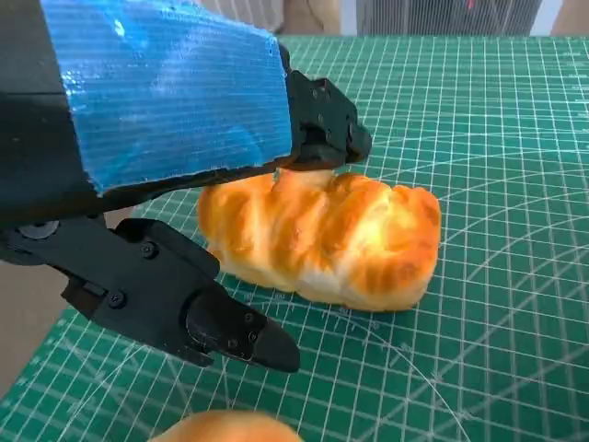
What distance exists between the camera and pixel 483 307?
157mm

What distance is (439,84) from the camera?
25.8cm

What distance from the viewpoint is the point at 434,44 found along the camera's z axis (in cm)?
29.1

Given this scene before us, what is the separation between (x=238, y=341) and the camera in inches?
3.81

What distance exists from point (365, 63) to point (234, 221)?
8.04 inches

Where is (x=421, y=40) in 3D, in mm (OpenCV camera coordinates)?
(107, -153, 298)

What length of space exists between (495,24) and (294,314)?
3.760ft

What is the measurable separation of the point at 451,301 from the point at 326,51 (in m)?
0.241

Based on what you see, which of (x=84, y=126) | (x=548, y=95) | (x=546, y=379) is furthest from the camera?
(x=548, y=95)

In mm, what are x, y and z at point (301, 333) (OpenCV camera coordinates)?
(4, 50, 163)

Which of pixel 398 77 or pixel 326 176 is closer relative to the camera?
pixel 326 176

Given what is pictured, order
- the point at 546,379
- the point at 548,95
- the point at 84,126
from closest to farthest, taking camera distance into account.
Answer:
the point at 84,126 → the point at 546,379 → the point at 548,95

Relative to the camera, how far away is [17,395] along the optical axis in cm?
16.6

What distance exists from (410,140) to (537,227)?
0.088 meters

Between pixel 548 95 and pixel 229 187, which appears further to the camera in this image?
pixel 548 95

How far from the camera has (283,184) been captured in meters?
0.158

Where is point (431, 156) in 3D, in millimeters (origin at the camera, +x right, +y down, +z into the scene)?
(83, -40, 217)

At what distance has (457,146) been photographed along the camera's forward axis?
0.218 meters

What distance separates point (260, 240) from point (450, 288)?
90 millimetres

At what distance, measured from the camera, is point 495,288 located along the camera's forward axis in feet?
0.530

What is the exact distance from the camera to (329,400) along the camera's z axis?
0.474 ft

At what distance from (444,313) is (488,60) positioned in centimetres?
21.0

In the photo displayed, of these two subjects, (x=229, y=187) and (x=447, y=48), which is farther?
(x=447, y=48)
